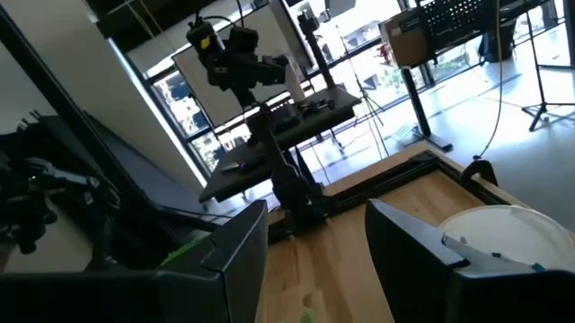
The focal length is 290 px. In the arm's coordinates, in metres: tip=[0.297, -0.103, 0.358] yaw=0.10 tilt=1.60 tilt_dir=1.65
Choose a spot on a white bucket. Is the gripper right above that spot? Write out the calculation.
White bucket: pixel (508, 230)
Spot straight below the gripper: below the picture
Gap right in the picture ≈ 0.193 m
Gap up in the picture ≈ 0.253 m
Picture right, in the arm's axes = (cos(yaw), sin(yaw)) = (cos(0.10), sin(0.10)) = (0.995, 0.100)
Picture up, in the arm's axes = (-sin(yaw), cos(yaw)) = (-0.100, 0.995)
Move = gap right * picture right + gap up * picture up = 0.193 * (0.995, 0.100) + 0.253 * (-0.100, 0.995) = (0.167, 0.271) m
Target = tip + move = (0.297, -0.103) + (0.167, 0.271) = (0.464, 0.168) m
Length of the move = sqrt(0.167^2 + 0.271^2) = 0.318 m
Lined up (within 0.02 m)? 0.318 >= 0.02, so no
